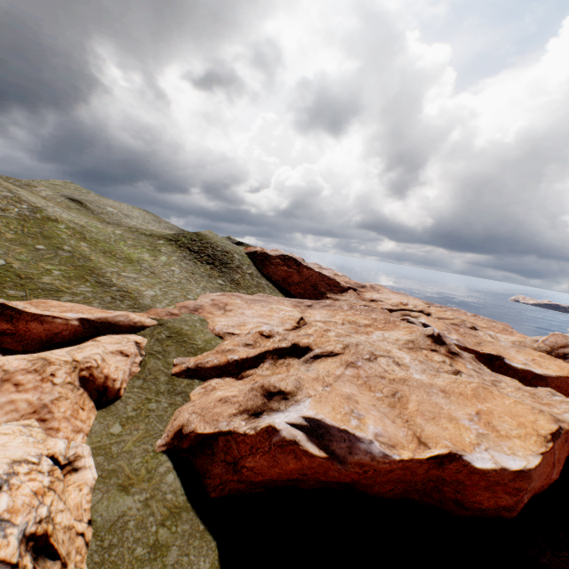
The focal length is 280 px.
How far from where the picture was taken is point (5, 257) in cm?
2903

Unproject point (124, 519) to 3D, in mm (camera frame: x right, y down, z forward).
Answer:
(-7945, 11707, 14164)

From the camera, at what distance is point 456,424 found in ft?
68.6

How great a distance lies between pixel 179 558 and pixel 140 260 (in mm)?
37281

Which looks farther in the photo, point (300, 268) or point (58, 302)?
point (300, 268)

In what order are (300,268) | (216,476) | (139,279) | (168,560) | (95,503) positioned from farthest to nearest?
(300,268), (139,279), (216,476), (95,503), (168,560)

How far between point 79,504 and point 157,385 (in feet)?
30.5

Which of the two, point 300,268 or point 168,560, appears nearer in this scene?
point 168,560

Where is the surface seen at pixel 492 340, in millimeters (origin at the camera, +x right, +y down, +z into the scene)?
(38400, 10443, 52625)

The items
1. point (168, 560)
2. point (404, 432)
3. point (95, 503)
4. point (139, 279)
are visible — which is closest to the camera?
point (168, 560)

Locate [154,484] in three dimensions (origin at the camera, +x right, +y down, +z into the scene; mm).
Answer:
(-7354, 11319, 16062)

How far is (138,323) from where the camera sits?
27.2 meters

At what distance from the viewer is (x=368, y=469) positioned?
16.8 m

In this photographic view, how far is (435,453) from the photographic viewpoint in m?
17.0

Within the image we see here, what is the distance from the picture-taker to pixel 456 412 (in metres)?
22.2

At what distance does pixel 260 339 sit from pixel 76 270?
22.8 metres

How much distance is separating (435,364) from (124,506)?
98.3 feet

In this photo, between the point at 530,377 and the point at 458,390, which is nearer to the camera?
the point at 458,390

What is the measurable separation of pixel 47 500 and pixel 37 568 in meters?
2.24

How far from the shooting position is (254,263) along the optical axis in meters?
62.4

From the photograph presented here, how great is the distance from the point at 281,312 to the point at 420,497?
24855 mm

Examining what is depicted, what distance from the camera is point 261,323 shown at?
34875 mm

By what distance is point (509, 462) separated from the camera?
17.4 meters
